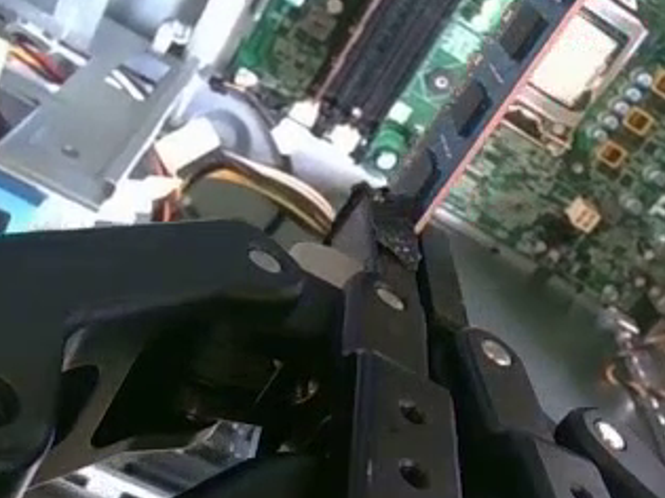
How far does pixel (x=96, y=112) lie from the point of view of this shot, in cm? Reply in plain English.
About 29.1 centimetres from the camera.
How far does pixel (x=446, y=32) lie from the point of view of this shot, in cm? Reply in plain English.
About 35.5 centimetres from the camera.
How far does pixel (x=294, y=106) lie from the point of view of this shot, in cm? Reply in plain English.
About 37.4 centimetres from the camera.
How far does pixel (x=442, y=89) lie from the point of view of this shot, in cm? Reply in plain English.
About 36.7 centimetres from the camera.
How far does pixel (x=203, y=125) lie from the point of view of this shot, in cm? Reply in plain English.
About 35.8 centimetres from the camera.
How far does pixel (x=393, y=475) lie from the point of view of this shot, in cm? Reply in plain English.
About 7.9 centimetres from the camera.
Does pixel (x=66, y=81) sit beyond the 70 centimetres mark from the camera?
no
